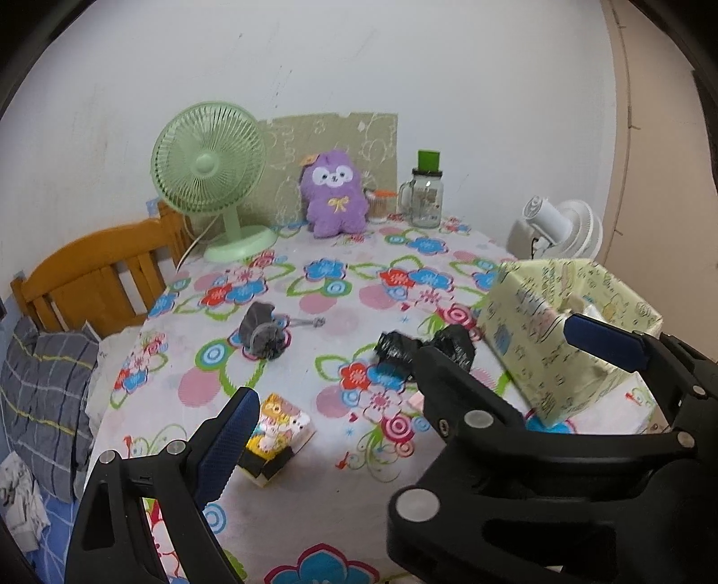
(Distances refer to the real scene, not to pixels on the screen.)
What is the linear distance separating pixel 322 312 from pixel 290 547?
28.4 cm

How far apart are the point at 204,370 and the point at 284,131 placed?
569 mm

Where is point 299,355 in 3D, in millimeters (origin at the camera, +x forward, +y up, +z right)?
(306, -47, -71)

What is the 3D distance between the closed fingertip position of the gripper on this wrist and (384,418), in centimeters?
12.6

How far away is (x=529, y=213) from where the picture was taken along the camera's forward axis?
2.287 feet

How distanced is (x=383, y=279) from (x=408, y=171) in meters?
0.421

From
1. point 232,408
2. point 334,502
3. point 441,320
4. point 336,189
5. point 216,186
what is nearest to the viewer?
point 232,408

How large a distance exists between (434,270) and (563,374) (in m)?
0.307

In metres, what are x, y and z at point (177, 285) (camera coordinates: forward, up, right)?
(0.447, 0.055, -0.355)

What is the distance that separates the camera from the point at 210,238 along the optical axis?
642 mm

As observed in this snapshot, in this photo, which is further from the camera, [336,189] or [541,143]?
[541,143]

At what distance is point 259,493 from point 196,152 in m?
0.481

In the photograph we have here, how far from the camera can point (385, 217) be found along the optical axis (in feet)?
2.178

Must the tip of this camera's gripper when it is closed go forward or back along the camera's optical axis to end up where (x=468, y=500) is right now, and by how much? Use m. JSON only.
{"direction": "back", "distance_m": 0.091}

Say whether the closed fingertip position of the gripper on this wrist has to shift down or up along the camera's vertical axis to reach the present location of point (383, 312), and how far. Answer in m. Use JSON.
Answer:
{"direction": "up", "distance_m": 0.037}

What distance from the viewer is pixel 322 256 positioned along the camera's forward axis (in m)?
0.510

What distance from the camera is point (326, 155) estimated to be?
58.4cm

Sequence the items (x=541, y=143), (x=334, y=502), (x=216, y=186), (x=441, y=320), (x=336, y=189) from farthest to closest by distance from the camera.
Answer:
(x=541, y=143) → (x=336, y=189) → (x=216, y=186) → (x=441, y=320) → (x=334, y=502)

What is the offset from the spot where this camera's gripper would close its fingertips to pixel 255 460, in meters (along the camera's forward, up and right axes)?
(0.049, -0.078, -0.081)

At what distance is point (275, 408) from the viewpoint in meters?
0.219

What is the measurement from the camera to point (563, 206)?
699mm

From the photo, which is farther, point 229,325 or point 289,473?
point 229,325

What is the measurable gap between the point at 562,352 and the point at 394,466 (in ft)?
0.553

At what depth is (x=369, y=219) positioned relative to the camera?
0.662 meters

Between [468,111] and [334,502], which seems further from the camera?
[468,111]

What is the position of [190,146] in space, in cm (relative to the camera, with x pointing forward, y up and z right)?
(33.0, 27.8, -28.5)

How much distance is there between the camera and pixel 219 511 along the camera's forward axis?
0.158 meters
